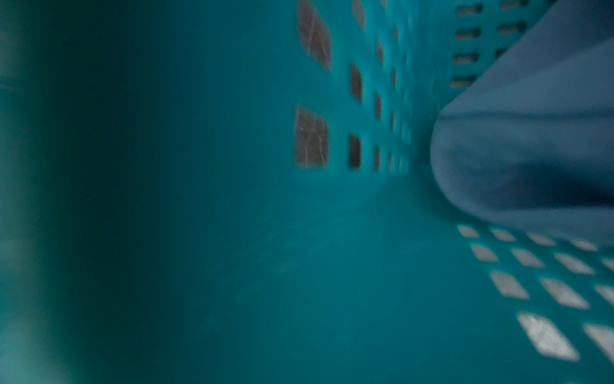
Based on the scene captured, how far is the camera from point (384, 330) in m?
0.036

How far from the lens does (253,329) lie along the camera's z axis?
0.036 metres

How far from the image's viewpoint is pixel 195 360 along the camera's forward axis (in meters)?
0.034

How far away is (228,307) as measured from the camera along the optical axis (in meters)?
0.037
